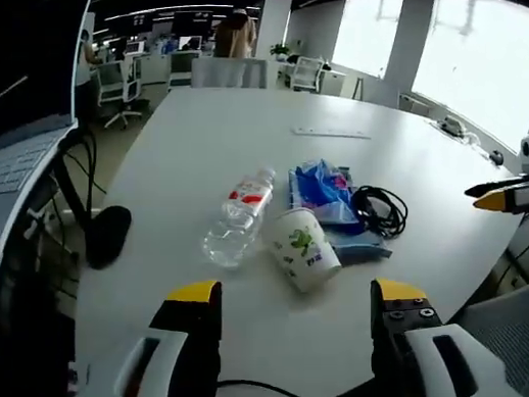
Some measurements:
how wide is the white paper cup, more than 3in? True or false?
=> false
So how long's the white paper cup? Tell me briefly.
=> Best guess, 3.4in.
